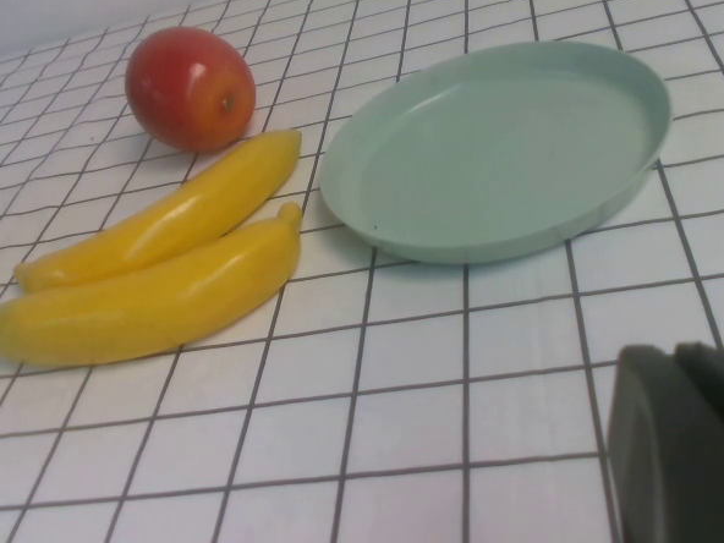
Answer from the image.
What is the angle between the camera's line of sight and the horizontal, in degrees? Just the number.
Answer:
40
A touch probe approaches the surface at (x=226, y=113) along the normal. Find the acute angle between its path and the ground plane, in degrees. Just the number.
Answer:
9
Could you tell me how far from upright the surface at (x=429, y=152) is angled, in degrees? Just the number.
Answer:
89
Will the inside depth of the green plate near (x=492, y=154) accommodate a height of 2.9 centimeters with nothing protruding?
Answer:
Nope
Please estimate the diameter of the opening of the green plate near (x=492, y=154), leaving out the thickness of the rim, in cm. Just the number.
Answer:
17.5
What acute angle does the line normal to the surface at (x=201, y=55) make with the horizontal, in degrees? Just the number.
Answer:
42
